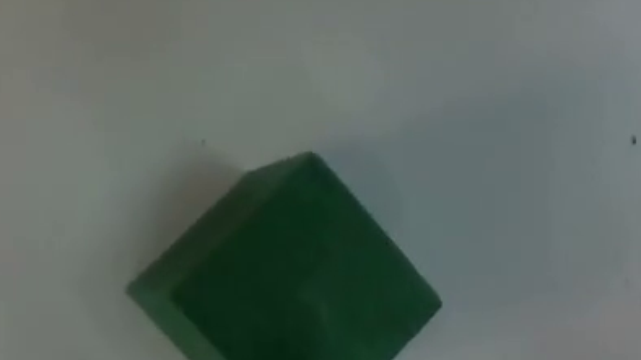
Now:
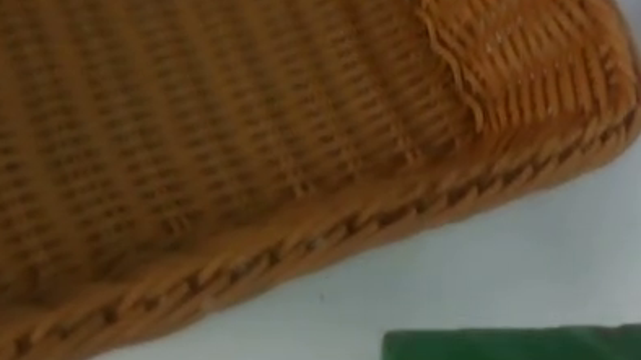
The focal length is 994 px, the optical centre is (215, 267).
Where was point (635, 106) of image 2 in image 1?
out of view
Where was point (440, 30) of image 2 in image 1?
out of view
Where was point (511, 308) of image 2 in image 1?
out of view
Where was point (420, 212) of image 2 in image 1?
out of view
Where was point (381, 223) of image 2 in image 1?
out of view
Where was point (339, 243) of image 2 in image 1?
out of view
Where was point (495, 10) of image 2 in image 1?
out of view
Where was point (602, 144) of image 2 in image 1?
out of view
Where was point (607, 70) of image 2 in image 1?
out of view
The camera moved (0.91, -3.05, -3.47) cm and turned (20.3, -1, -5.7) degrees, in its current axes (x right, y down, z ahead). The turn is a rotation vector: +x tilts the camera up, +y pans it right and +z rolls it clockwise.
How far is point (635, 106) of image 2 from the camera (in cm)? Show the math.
In image 1: out of view, so can't triangulate
Estimated depth: about 33.2 cm
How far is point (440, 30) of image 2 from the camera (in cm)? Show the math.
In image 1: out of view, so can't triangulate
Estimated depth: about 38.5 cm
